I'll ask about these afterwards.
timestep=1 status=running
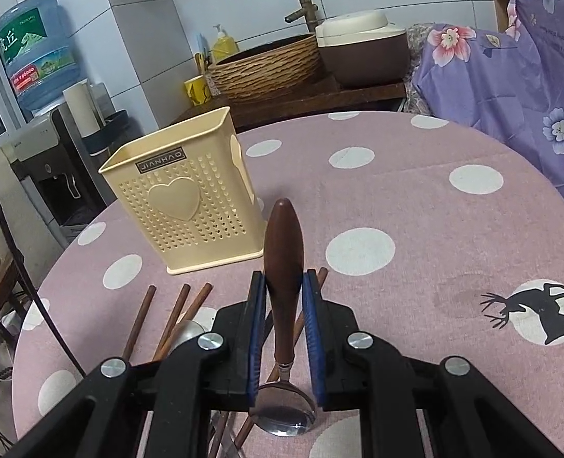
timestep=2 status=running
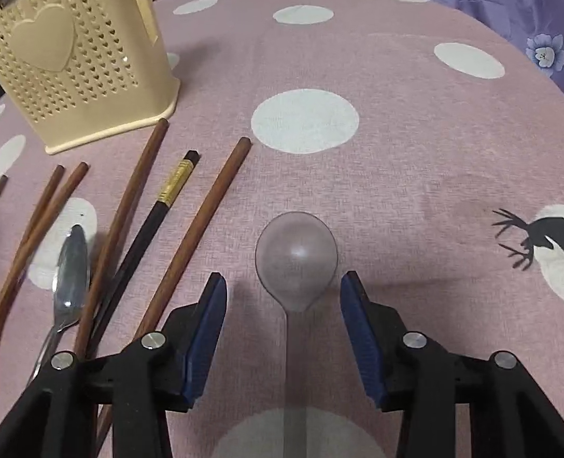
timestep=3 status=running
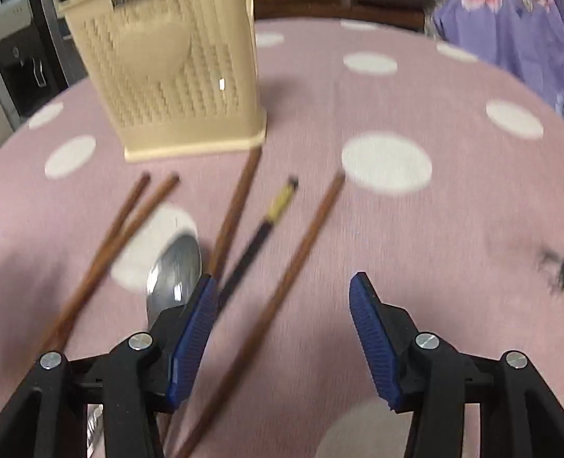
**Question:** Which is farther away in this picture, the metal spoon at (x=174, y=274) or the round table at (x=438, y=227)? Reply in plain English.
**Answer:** The round table, I'd say.

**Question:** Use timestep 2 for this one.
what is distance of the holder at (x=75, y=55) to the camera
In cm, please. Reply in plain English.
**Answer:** The depth is 15.8 cm.

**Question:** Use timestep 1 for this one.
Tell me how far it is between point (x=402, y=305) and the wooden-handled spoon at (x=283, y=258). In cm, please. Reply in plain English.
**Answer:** Around 17.8 cm, point to point.

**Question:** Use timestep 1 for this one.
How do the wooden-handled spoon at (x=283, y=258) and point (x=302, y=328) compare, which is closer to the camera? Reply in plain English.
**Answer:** The wooden-handled spoon at (x=283, y=258) is nearer.

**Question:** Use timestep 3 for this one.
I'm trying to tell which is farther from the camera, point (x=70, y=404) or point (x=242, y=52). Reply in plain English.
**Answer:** Point (x=242, y=52) is the more distant one.

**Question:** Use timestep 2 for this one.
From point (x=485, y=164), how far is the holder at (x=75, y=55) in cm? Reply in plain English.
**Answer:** I get 27.7 cm.

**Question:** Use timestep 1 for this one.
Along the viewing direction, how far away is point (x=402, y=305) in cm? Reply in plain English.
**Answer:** Somewhere near 25.3 cm.

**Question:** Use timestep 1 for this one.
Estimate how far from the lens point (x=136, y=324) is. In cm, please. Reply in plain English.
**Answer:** The depth is 31.6 cm.

